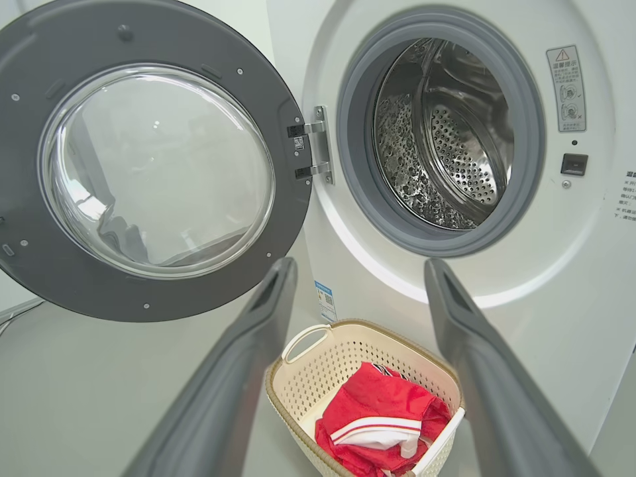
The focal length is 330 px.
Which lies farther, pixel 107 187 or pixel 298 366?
pixel 298 366

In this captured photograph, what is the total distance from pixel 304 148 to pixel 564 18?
0.364 metres

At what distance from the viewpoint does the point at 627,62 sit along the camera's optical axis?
23.4 centimetres

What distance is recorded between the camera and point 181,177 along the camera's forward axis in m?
0.456

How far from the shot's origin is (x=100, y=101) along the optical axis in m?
0.402

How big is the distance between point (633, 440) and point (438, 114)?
0.578m

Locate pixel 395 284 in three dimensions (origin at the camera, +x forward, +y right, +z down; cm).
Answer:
(50.5, 12.2, 7.2)

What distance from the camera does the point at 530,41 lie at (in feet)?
0.956

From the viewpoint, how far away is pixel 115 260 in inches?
17.37

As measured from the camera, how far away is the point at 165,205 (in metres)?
0.454

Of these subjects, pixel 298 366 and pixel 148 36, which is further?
pixel 298 366

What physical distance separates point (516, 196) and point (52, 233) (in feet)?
1.762

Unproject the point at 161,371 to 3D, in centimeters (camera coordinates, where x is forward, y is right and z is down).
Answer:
(75.4, -35.7, 30.5)

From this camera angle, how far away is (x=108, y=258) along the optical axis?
1.438 ft

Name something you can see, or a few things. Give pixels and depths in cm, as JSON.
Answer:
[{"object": "cream basket", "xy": [308, 377], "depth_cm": 55.0}, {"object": "washing machine door", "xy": [10, 199], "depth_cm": 38.4}, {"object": "white washing machine", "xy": [586, 279], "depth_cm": 30.3}]

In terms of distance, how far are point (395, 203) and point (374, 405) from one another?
0.302 metres

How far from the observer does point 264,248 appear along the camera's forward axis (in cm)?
53.5

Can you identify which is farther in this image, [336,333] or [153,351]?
[153,351]
